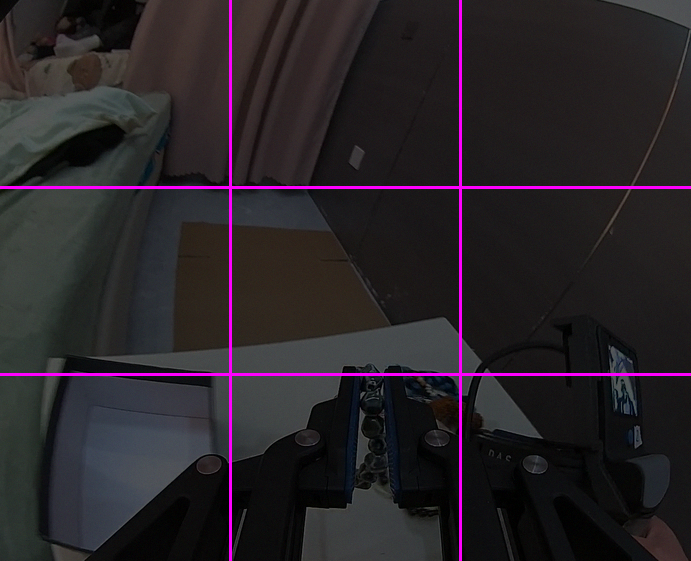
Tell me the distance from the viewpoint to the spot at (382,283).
approximately 112 cm

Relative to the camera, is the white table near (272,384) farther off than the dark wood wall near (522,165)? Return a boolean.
false

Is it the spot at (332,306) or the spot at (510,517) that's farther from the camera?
the spot at (332,306)

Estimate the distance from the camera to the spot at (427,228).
approximately 93 cm

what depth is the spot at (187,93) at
approximately 113 cm

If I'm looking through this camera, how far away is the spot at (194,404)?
approximately 19 cm

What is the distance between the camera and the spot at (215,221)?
approximately 124 cm

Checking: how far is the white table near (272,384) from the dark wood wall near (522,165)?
approximately 71 cm

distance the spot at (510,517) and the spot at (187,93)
approximately 159 cm

